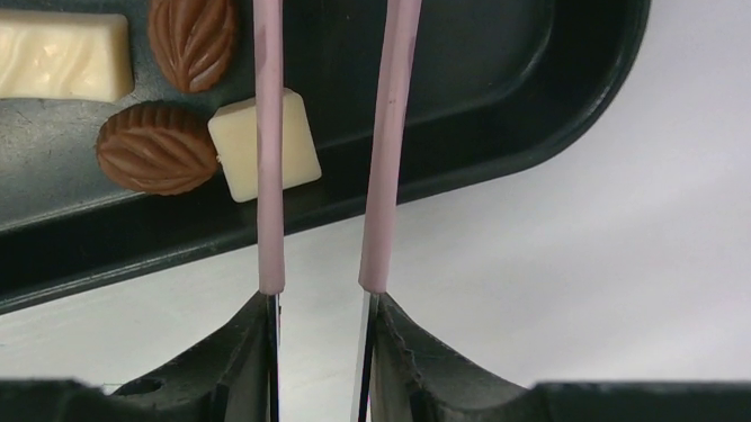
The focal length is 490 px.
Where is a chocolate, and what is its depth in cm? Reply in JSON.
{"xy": [154, 142], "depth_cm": 13.4}
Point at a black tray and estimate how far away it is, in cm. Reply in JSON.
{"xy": [38, 234], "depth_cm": 15.2}
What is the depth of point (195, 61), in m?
0.13
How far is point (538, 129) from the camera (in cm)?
15.1
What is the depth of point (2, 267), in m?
0.15
